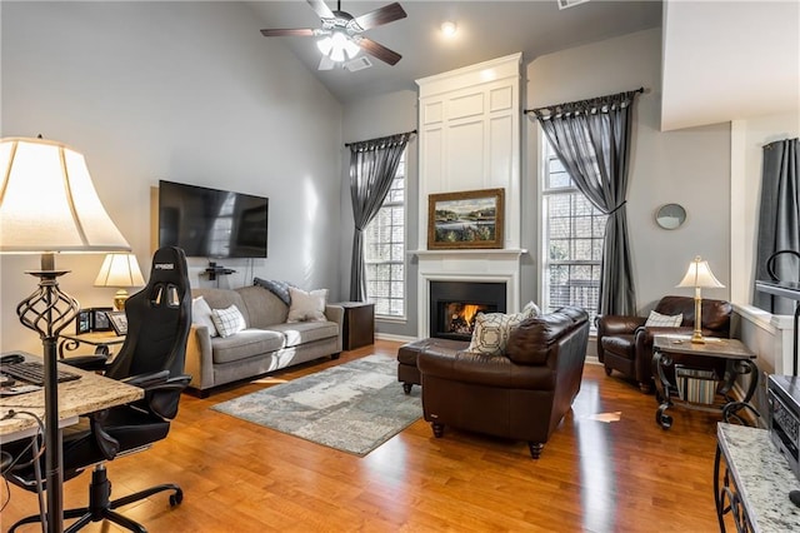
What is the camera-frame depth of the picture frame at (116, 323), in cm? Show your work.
Opposite edges: (117, 311), (117, 335)
Actual span across the view ≈ 21.6 cm
Apparent span = 335 - 311 = 24 px
Focal length ≈ 420 px
Depth = focal length × actual span / apparent span = 420 × 21.6 / 24 = 378.0 cm
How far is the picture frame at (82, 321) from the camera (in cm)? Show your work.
Opposite edges: (83, 308), (83, 333)
Actual span across the view ≈ 22.4 cm
Apparent span = 333 - 308 = 25 px
Depth = focal length × actual span / apparent span = 420 × 22.4 / 25 = 376.3 cm
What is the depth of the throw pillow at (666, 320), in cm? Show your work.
Opposite edges: (647, 318), (682, 319)
Actual span across the view ≈ 36.7 cm
Apparent span = √((682 - 647)² + (319 - 318)²) = 35 px
Depth = focal length × actual span / apparent span = 420 × 36.7 / 35 = 440.4 cm
